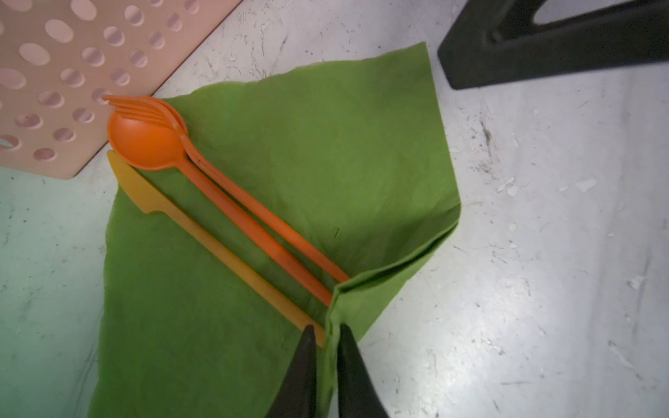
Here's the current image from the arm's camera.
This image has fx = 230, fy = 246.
Q: farther from camera: the spot at pixel [571, 266] or the spot at pixel [144, 241]?
A: spot at pixel [144, 241]
Q: depth of the spot at pixel [201, 176]
(in centimetres) Roughly is fine.
A: 14
Q: Find the depth of the spot at pixel [446, 231]. (in centimetres) Roughly is fine.
A: 12
Q: How far back from the lens is the spot at pixel [254, 241]? (in centimetres) Roughly is fine.
A: 13
Q: How far does the camera sit from the spot at pixel [274, 258]? (in centimetres) Roughly is fine.
A: 13
Q: Estimate depth: the spot at pixel [399, 125]. (in centimetres) Roughly is fine.
A: 13
